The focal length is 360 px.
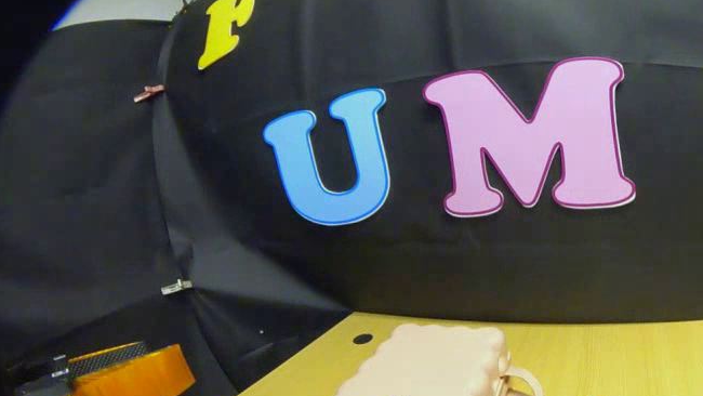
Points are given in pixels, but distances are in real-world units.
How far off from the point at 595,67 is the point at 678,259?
1.487ft

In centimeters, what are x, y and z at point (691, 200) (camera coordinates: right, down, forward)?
(58.5, -2.8, 39.8)

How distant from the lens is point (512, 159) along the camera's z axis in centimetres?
58.0

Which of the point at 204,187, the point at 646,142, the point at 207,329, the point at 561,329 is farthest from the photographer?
the point at 204,187

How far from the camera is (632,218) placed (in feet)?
1.556

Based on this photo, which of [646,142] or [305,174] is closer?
[646,142]

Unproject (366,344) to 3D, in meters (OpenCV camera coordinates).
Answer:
(0.017, 0.393, 0.774)

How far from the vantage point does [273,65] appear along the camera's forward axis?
32.19 inches

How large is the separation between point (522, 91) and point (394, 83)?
0.252 meters

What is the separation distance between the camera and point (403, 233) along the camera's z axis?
2.476ft

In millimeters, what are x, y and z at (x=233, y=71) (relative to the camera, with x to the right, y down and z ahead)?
(-369, -406, 899)

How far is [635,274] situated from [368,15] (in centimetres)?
83.4

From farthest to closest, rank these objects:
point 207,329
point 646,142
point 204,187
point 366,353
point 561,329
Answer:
point 204,187 > point 207,329 > point 366,353 > point 561,329 > point 646,142

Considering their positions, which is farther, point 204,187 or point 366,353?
point 204,187

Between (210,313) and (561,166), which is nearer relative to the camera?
(561,166)

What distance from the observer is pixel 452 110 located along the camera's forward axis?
62.2 cm

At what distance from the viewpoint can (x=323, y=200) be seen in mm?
821

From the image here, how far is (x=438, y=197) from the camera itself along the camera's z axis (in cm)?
68.2

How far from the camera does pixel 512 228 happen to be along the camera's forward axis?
0.614m

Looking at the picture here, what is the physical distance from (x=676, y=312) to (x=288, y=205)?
3.166 feet

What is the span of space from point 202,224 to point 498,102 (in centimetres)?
88.6

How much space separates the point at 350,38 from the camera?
0.698 metres

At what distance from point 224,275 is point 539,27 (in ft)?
3.429
